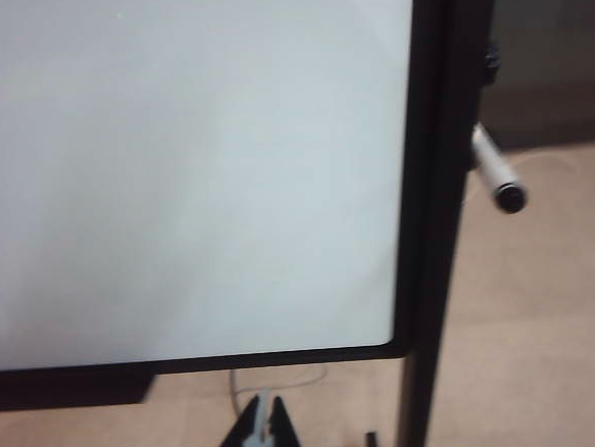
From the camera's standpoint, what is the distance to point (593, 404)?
1.01 metres

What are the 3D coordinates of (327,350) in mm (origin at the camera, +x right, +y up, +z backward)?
(24, -104, -381)

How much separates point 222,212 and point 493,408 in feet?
3.20

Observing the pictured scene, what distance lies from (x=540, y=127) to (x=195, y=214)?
1844 millimetres

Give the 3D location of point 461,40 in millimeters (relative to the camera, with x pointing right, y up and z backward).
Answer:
(81, 90, -227)

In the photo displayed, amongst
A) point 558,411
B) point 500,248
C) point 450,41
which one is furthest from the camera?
point 500,248

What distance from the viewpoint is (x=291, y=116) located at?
261mm

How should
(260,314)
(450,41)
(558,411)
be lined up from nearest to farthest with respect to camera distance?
(450,41) → (260,314) → (558,411)

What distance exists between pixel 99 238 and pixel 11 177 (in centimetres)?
6.1

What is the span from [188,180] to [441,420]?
37.53 inches

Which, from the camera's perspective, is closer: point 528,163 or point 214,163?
point 214,163

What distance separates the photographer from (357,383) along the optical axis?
1124 mm

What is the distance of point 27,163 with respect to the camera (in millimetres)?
277

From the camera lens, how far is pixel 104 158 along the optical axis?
0.28 meters

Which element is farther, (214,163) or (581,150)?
(581,150)

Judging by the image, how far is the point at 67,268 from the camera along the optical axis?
325mm

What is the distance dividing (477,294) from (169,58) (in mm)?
1252

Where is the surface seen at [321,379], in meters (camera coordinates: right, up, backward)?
(0.061, -0.384, -1.145)

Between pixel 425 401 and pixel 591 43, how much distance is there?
170.9 cm

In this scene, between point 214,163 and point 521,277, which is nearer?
point 214,163

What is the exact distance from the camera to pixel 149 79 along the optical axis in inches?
9.77

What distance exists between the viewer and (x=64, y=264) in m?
0.32

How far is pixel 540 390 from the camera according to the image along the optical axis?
3.474 ft
